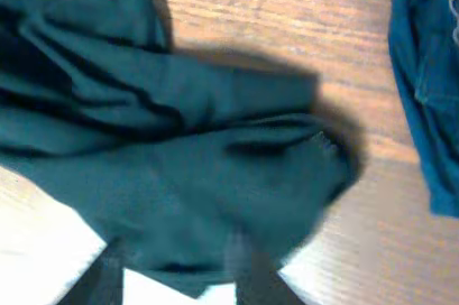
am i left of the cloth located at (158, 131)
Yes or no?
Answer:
no
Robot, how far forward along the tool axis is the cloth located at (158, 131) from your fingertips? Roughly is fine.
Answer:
21 centimeters
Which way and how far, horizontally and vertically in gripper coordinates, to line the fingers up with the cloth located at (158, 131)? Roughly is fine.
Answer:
left by 2 centimeters, then down by 6 centimeters
